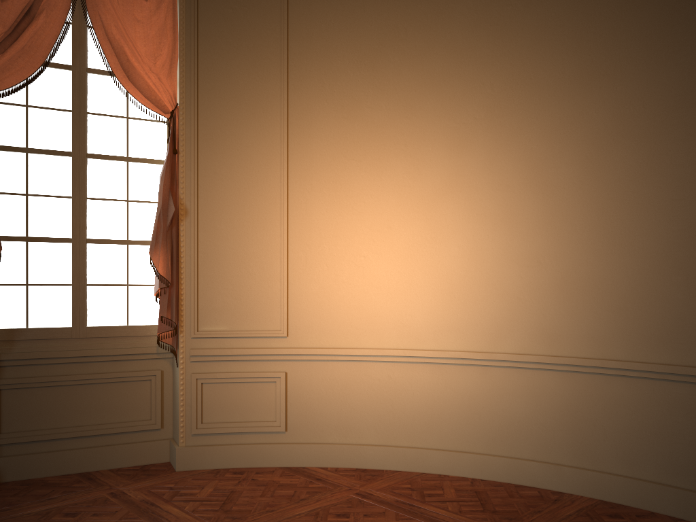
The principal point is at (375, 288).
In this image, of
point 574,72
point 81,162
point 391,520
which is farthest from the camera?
point 81,162

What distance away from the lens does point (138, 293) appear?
455cm

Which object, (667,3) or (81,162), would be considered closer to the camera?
(667,3)

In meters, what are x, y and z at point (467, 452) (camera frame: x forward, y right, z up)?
(4.28, 0.65, -1.16)

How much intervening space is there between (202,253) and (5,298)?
1.35 m

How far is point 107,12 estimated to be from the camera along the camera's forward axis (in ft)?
13.9

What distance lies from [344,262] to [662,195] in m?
2.17

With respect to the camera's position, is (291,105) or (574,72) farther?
(291,105)

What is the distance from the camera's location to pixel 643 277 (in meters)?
3.67

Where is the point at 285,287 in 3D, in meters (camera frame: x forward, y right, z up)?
(4.50, -0.67, 0.01)

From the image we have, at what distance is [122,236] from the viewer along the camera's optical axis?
177 inches

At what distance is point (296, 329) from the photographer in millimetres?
4524

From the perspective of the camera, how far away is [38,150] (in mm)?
4241

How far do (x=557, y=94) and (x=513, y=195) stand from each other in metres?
0.71

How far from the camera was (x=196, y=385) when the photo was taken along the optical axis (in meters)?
4.43

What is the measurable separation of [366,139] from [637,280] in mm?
2125

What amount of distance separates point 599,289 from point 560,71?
1.46 m

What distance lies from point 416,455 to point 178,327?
6.51ft

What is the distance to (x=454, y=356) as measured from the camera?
4269 millimetres

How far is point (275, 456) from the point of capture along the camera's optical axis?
4.49 metres

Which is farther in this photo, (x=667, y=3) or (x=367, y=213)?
(x=367, y=213)

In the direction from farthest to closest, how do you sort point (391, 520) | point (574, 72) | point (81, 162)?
1. point (81, 162)
2. point (574, 72)
3. point (391, 520)

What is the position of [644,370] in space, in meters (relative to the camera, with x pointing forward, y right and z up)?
(3.63, 1.61, -0.49)
